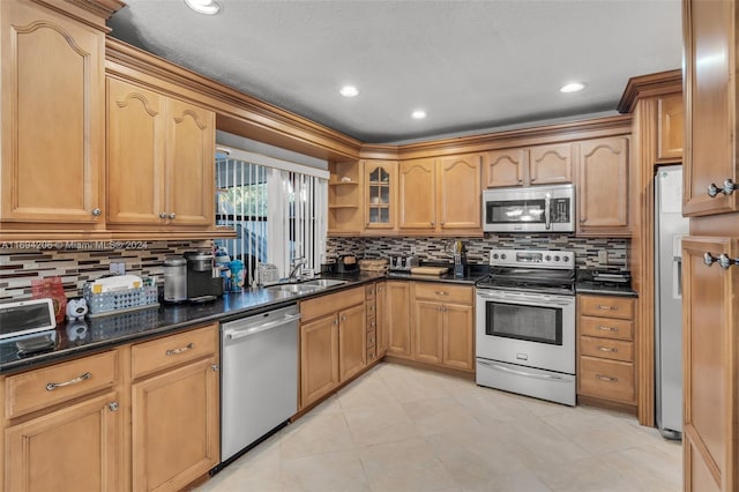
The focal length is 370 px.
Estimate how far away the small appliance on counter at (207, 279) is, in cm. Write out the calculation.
Edge pixels: (199, 252), (199, 299)
Physical span ≈ 30.8 cm
Span in the image = 299 − 252 = 47 px
Depth = focal length × physical span / span in the image = 370 × 30.8 / 47 = 242.5 cm
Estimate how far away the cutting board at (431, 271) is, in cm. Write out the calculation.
Edge pixels: (410, 270), (447, 271)
Physical span ≈ 39.1 cm
Span in the image = √((447 − 410)² + (271 − 270)²) = 37 px
Depth = focal length × physical span / span in the image = 370 × 39.1 / 37 = 391.0 cm
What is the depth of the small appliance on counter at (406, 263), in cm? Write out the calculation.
Edge pixels: (389, 262), (419, 262)
Physical span ≈ 34.7 cm
Span in the image = 419 − 389 = 30 px
Depth = focal length × physical span / span in the image = 370 × 34.7 / 30 = 428.0 cm
